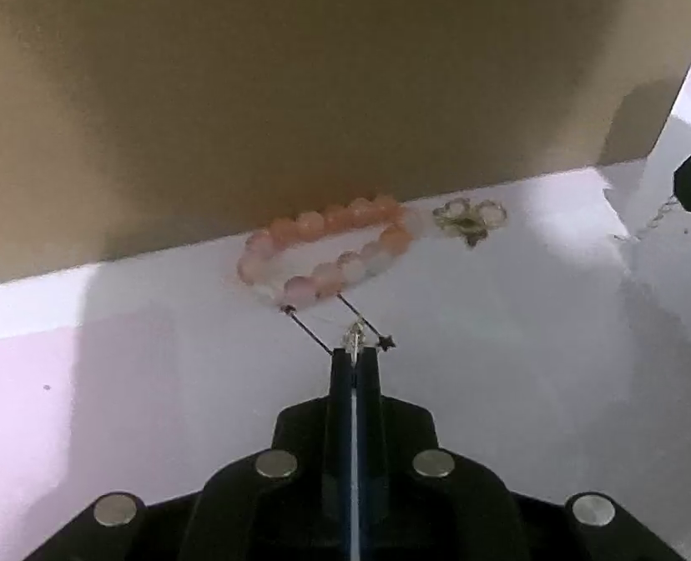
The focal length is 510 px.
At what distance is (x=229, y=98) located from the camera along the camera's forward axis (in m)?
0.127

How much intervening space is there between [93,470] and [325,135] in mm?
118

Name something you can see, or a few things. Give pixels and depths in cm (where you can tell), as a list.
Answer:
- pink bead bracelet [330,251]
- small silver pendant chain [352,334]
- open cardboard box [266,59]: 12.1 cm
- gold bow charm [467,219]: 18.1 cm

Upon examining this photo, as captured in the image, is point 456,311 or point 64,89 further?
point 456,311

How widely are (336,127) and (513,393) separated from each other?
9.4cm

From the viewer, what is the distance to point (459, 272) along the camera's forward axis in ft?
0.549

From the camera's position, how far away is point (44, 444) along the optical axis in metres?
0.126

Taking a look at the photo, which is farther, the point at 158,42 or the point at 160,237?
the point at 160,237

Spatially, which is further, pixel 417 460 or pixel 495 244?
pixel 495 244

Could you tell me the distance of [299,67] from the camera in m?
0.126

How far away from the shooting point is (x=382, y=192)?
17.7 centimetres

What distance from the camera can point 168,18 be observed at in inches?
4.04

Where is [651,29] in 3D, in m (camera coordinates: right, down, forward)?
(0.110, -0.088, 0.144)

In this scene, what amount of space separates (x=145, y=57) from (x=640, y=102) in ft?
0.601

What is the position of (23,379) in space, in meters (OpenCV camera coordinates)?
(-0.102, 0.033, 0.138)

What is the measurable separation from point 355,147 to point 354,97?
0.019 metres

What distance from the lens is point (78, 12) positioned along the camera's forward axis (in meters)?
0.093

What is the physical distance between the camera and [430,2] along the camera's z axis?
0.390 ft
